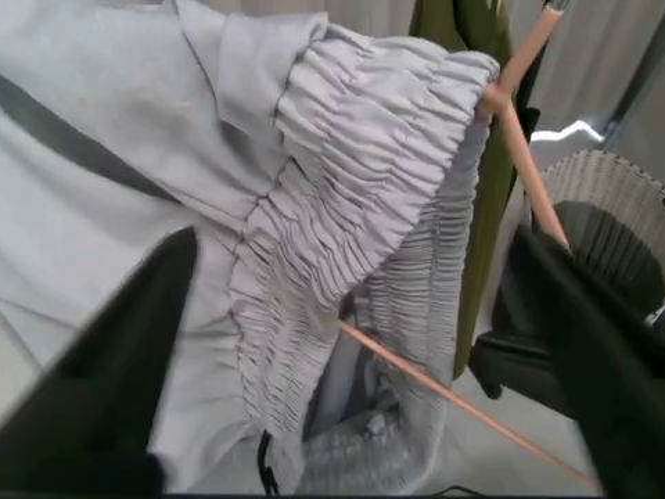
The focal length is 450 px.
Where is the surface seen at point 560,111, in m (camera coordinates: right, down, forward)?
(0.895, -0.542, 1.793)

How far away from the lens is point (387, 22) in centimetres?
125.0

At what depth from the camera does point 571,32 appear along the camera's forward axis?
148.8 centimetres

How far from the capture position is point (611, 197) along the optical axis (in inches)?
45.97

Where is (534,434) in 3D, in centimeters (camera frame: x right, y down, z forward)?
(49.8, 45.8, 112.2)

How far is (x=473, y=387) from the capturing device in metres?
1.208

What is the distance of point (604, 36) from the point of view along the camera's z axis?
1567 millimetres

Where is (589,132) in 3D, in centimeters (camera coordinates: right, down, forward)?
(106.2, -48.4, 188.9)

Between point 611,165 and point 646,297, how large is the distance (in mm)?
330

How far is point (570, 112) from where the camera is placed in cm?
182.2

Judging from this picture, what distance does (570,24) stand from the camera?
143.3 centimetres

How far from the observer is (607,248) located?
1.230 m

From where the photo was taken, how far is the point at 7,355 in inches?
52.76
